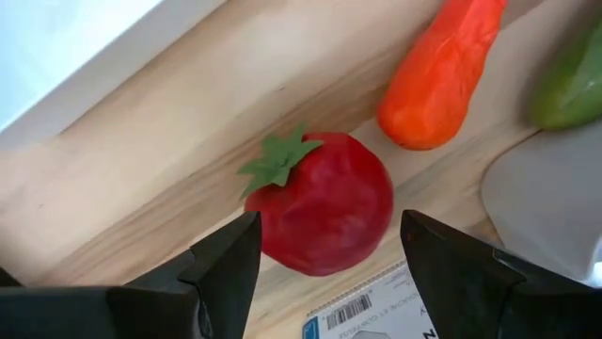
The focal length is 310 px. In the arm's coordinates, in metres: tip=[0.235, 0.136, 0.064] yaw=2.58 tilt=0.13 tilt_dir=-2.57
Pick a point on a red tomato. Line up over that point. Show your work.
Red tomato: at (324, 203)
Where the gripper would land: (326, 211)
Offset right in the image ≈ -0.001 m
Offset up in the image ≈ 0.003 m
Image right, in the arm's axes = (cos(yaw), sin(yaw)) = (cos(2.58), sin(2.58)) = (-0.846, 0.533)
Image up, in the arm's axes = (-sin(yaw), cos(yaw)) = (-0.533, -0.846)
Move = offset right × image right + offset up × image up = -0.001 × (-0.846, 0.533) + 0.003 × (-0.533, -0.846) = (-0.001, -0.003) m
New position = tip + move = (0.235, 0.136) + (-0.001, -0.003) = (0.234, 0.133) m
Distance to move = √((-0.001)² + (-0.003)²) = 0.003 m
Already lined up (within 0.02 m)? 0.003 < 0.02, so yes
